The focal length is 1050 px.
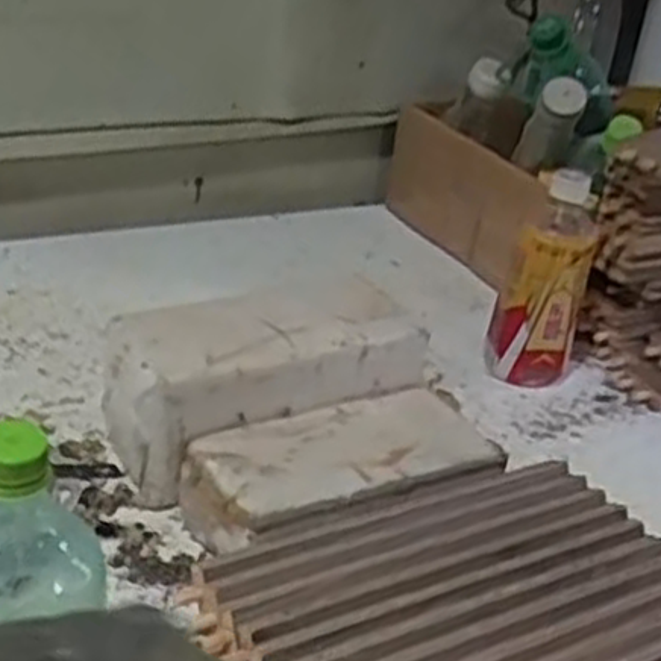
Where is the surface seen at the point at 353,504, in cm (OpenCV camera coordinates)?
(1.5, 11.2, 67.5)

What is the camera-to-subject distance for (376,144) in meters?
1.29

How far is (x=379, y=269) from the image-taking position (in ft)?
3.79

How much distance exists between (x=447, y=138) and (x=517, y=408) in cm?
36.6

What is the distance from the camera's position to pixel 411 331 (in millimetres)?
798

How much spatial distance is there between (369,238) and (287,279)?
138mm

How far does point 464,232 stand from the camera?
117.9 centimetres

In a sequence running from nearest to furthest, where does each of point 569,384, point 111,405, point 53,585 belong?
point 53,585 < point 111,405 < point 569,384

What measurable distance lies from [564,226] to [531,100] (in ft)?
0.79

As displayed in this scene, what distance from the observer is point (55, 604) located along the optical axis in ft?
1.50

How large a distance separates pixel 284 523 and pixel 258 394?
11.1 cm

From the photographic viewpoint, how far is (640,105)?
48.88 inches

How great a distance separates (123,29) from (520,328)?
514 mm

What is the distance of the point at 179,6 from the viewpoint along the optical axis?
1098mm

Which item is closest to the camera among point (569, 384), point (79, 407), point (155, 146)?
point (79, 407)

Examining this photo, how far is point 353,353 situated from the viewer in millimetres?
766

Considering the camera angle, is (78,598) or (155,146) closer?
(78,598)

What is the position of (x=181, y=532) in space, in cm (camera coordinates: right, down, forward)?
(-10.2, 13.9, 70.9)

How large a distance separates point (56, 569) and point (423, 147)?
0.85m

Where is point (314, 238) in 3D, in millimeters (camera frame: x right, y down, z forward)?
(-19, -103, 1214)

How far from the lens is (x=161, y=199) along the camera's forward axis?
3.919 ft

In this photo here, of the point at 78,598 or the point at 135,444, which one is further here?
the point at 135,444

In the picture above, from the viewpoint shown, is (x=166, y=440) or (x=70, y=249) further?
(x=70, y=249)
